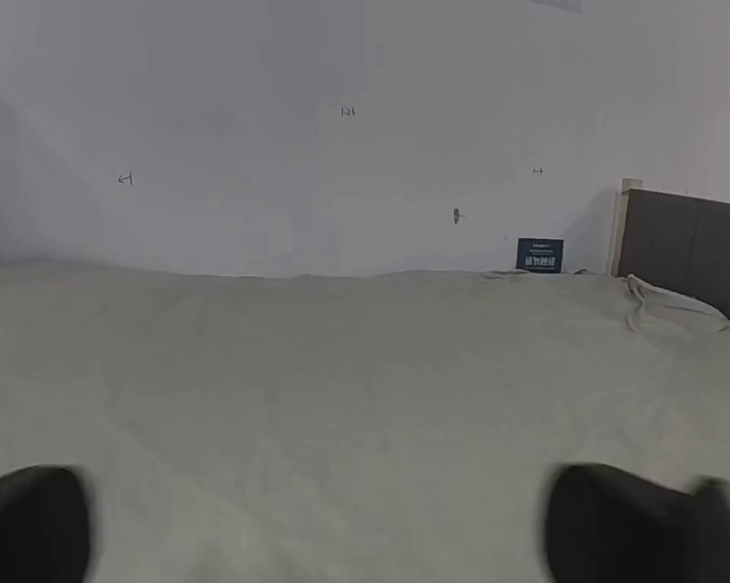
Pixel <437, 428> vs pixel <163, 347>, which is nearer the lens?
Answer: Pixel <437, 428>
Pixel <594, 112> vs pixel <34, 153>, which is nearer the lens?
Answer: Pixel <34, 153>
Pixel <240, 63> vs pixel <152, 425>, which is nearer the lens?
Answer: Pixel <152, 425>
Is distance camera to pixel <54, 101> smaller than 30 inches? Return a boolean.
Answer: False
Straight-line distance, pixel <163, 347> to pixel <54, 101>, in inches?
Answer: 37.2 inches
